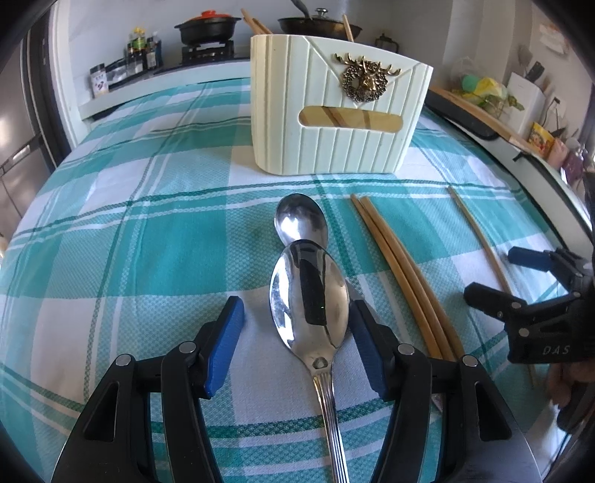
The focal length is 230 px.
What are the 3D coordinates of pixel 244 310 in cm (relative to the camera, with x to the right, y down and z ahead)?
(-2.8, 3.5, 12.1)

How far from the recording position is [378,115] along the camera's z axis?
165mm

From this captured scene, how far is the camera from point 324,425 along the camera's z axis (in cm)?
8.4

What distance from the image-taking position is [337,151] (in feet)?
0.622

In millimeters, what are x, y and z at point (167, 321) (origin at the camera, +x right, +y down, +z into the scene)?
(-72, 43, 111)

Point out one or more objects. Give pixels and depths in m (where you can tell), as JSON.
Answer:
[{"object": "cream utensil holder", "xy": [335, 112], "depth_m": 0.159}, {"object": "pot", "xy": [208, 26]}, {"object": "large steel spoon", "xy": [308, 300], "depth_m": 0.105}, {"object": "smaller spoon", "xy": [301, 221], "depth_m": 0.138}]

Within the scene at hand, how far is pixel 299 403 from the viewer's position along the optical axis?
0.091 meters

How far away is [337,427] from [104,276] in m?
0.174

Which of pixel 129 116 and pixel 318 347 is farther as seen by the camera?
pixel 129 116

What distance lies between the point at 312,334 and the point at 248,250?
71 mm

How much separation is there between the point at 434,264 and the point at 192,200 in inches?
7.76

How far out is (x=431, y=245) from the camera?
0.161m

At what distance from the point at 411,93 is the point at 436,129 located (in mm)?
300

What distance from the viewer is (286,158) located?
7.34 inches

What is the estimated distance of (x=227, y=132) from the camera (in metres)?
0.258

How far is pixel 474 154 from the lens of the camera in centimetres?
31.3

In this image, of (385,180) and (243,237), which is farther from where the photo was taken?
(385,180)

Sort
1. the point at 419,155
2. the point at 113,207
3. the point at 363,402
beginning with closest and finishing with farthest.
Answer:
the point at 363,402 → the point at 113,207 → the point at 419,155
